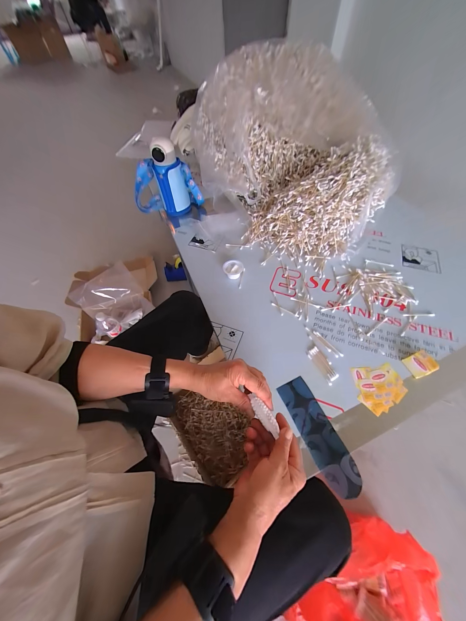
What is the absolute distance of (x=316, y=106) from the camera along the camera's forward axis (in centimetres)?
61.0

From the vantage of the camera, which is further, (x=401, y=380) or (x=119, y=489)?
(x=401, y=380)

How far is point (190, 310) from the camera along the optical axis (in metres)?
0.621

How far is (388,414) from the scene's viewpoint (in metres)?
0.398

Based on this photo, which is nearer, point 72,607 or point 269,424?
point 72,607

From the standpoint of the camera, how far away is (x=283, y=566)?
277mm

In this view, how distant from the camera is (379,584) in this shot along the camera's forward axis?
53.5 centimetres

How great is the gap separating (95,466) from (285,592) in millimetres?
283

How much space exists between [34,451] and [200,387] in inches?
7.62

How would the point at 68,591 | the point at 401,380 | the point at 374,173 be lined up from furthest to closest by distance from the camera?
the point at 374,173, the point at 401,380, the point at 68,591

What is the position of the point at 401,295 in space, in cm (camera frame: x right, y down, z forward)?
(41.7, -3.6, 53.1)

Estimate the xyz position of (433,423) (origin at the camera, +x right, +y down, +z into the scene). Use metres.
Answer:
(0.723, 0.406, 0.774)

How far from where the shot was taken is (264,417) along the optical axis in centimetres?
31.8

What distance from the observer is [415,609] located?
0.449 metres

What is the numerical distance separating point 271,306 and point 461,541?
3.004ft

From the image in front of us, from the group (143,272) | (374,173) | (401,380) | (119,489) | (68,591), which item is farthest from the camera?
(143,272)

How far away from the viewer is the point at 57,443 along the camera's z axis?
19.3 centimetres

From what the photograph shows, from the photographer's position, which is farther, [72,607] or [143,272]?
[143,272]

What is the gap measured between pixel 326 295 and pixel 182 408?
0.644m

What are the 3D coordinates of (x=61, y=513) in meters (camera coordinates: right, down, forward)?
(-0.136, 0.161, 0.170)

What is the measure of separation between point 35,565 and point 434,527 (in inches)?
41.29

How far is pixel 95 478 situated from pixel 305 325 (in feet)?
1.451

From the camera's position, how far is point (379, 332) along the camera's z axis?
1.589 ft
